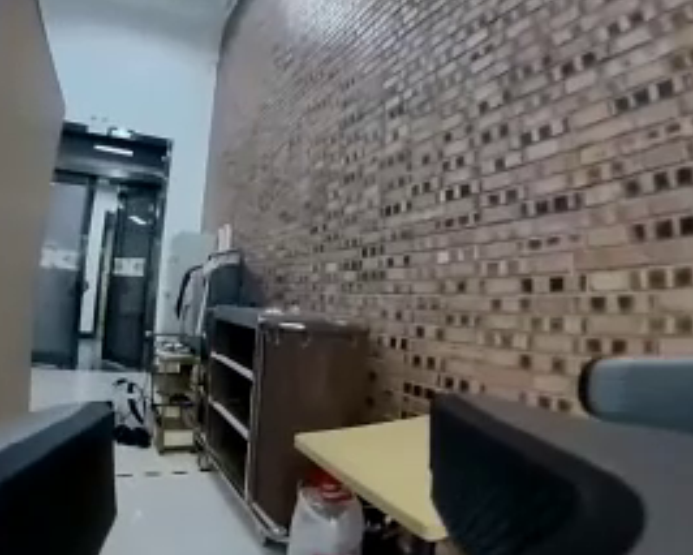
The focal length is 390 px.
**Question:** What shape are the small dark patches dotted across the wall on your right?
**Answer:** They are roughly square.

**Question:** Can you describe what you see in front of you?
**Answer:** I see an indoor space with a tall patterned brick wall on the right, a brown shelved cart and a pale yellow tabletop beside it, a glossy light floor, and dark-framed glass doors at the far end, with dark gripper parts in the foreground.

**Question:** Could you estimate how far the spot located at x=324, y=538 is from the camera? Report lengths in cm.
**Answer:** 136 centimeters

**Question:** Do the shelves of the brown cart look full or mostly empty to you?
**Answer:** The shelves of the brown cart look mostly empty.

